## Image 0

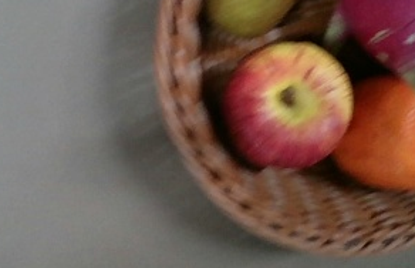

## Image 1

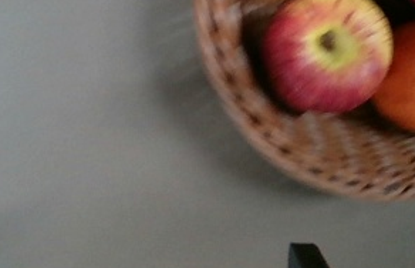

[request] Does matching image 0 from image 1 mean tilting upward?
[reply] yes
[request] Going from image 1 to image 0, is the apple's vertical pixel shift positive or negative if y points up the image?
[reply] negative
